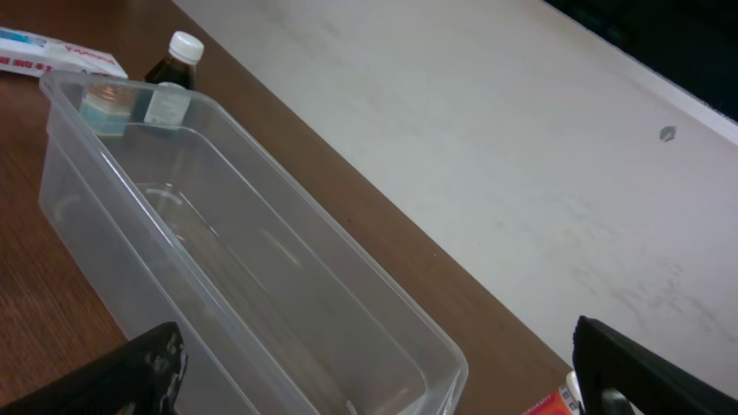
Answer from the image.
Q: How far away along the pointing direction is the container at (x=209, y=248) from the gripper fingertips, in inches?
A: 8.5 inches
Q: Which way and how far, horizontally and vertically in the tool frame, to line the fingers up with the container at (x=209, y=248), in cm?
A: 14.2 centimetres to the left; 10.3 centimetres down
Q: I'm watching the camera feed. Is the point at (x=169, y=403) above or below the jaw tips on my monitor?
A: below
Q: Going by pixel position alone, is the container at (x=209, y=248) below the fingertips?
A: no
